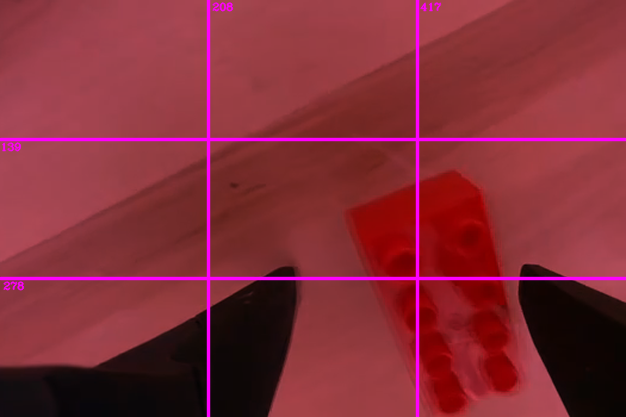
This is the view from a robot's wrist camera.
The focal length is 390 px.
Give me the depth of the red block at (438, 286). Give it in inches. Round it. approx. 4 inches
